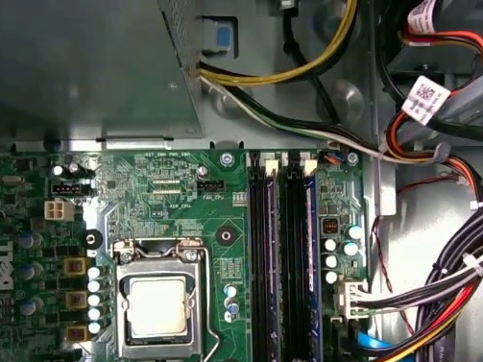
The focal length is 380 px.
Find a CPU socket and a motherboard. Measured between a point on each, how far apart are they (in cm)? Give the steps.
CPU socket: at (161, 273), depth ~ 20.8 cm
Motherboard: at (135, 285), depth ~ 20.6 cm
Offset in the image plane ~ 1.5 cm
Depth offset = 20.8 - 20.6 = 0.2 cm
Total distance = sqrt(offset in the image plane**2 + depth offset**2) = sqrt(1.5**2 + 0.2**2) = 1.5 cm
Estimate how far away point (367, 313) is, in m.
0.192
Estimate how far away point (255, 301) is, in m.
0.213
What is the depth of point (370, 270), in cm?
23.2
